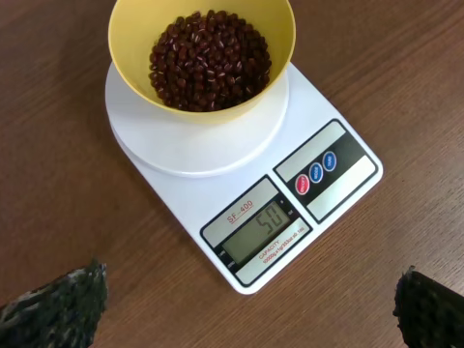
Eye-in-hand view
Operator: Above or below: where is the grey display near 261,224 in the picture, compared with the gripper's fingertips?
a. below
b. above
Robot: b.
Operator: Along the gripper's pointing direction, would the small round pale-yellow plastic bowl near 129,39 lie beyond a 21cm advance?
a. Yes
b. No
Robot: b.
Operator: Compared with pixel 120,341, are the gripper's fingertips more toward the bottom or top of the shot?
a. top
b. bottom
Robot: a.
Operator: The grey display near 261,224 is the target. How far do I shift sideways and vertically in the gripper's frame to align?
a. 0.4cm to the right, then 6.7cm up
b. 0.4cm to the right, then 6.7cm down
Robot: b.
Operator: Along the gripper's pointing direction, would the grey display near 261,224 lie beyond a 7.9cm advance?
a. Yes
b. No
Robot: a.
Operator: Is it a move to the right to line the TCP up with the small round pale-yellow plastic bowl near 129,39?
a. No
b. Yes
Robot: a.
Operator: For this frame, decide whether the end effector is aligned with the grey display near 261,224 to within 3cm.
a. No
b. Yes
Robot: a.
